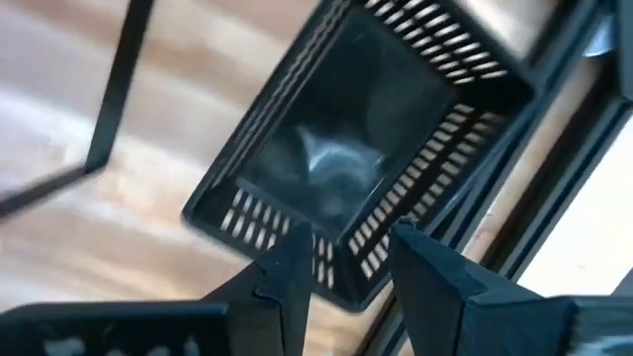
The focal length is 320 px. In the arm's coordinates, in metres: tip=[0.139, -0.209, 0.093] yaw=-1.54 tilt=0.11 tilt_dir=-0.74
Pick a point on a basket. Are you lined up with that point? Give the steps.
Basket: at (366, 148)
Going straight down, the gripper lands at: (325, 163)
Error right in the image ~ 0.026 m
Error up in the image ~ 0.008 m
Image right, in the arm's axes = (cos(yaw), sin(yaw)) = (cos(-1.54), sin(-1.54)) = (0.031, -1.000)
Image up, in the arm's axes = (-sin(yaw), cos(yaw)) = (1.000, 0.031)
Move = error right * image right + error up * image up = 0.026 * (0.031, -1.000) + 0.008 * (1.000, 0.031) = (0.009, -0.026) m
Target = tip + move = (0.139, -0.209) + (0.009, -0.026) = (0.148, -0.235) m
Length of the move = sqrt(0.009**2 + (-0.026)**2) = 0.028 m
Lined up (within 0.02 m)? 0.028 >= 0.02, so no
